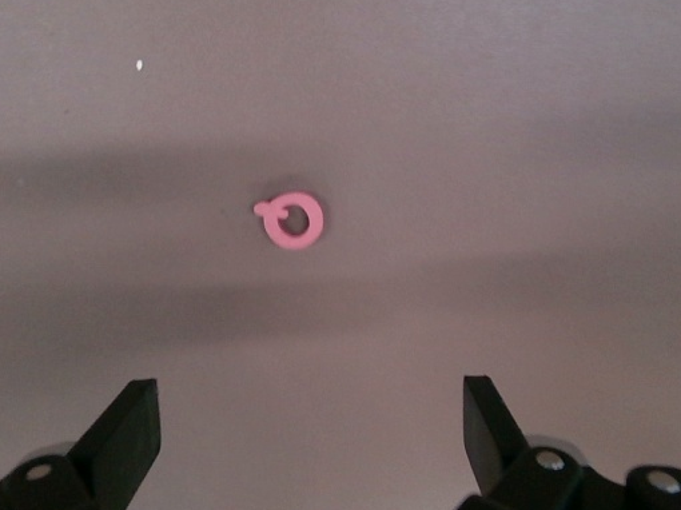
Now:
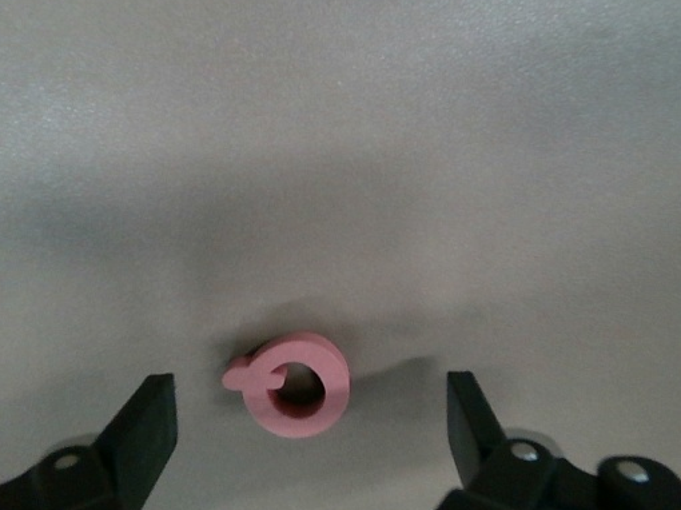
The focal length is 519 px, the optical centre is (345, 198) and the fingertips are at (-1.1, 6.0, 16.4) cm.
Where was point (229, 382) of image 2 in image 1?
[257, 209]
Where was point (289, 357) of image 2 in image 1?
[292, 200]
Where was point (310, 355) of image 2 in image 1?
[305, 201]
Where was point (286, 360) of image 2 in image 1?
[291, 202]
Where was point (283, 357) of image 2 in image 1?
[289, 200]
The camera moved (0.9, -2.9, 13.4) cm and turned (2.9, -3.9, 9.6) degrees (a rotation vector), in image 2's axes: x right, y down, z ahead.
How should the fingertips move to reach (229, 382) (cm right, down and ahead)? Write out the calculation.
Same point in image 1: (257, 209)
Lens distortion: small
With the camera's turn undone = (257, 209) rotated by (-2.9, 3.9, -9.6) degrees = (298, 247)
Disparity in y = 247 - 382 = -135 px
Pixels from centre = 247 - 198 = 49 px
Depth = (focal length × move down - pixels from centre × move ahead) / disparity = (519 × (-2.9) - 49 × 13.4) / (-135) = (-1505.1 - 656.6) / (-135) = -2161.7 / (-135) = 16.0 cm
Right of the camera = (x - centre x) × depth / focal length = (229 - 345) × 16.0 / 519 = -3.6 cm
Down from the camera = (y - centre y) × depth / focal length = (382 - 198) × 16.0 / 519 = 5.7 cm
From the fingertips = (right, down, depth) - fingertips = (-3.6, 5.7, 16.0) - (-1.1, 6.0, 16.4) = (-2.5, -0.3, -0.4) cm
Between the fingers? maybe
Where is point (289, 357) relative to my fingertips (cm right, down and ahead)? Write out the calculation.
Same point in image 1: (292, 200)
Lens distortion: small
With the camera's turn undone = (292, 200) rotated by (-2.9, 3.9, -9.6) degrees = (331, 232)
Disparity in y = 232 - 357 = -125 px
Pixels from centre = 232 - 198 = 34 px
Depth = (focal length × move down - pixels from centre × move ahead) / disparity = (519 × (-2.9) - 34 × 13.4) / (-125) = (-1505.1 - 455.6) / (-125) = -1960.7 / (-125) = 15.7 cm
Right of the camera = (x - centre x) × depth / focal length = (289 - 345) × 15.7 / 519 = -1.7 cm
Down from the camera = (y - centre y) × depth / focal length = (357 - 198) × 15.7 / 519 = 4.8 cm
From the fingertips = (right, down, depth) - fingertips = (-1.7, 4.8, 15.7) - (-1.1, 6.0, 16.4) = (-0.6, -1.2, -0.7) cm
Between the fingers? maybe
